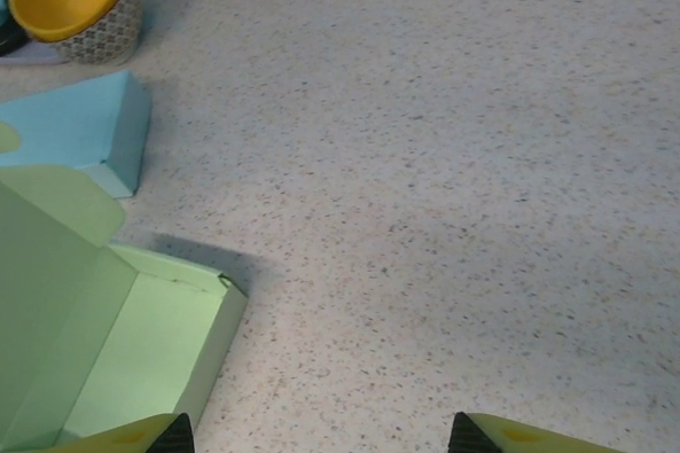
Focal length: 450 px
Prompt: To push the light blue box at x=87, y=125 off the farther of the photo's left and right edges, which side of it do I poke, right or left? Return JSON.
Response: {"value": "left"}

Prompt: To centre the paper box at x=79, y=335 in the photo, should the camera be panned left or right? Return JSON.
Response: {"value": "left"}

